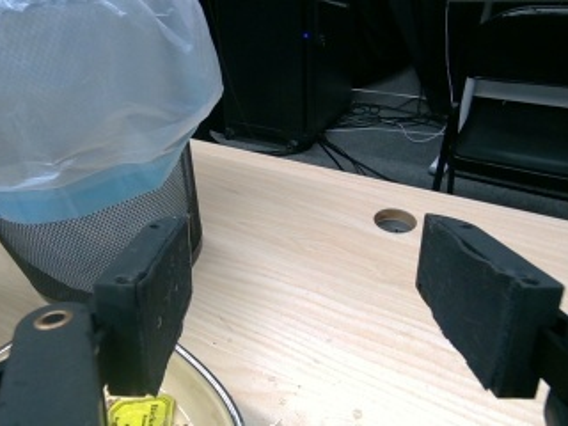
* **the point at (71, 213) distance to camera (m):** 0.27
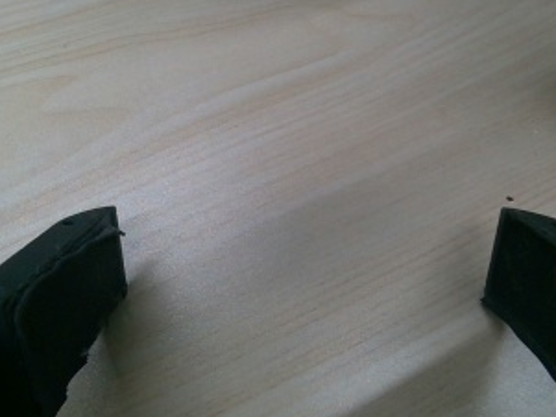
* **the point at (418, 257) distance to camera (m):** 0.11
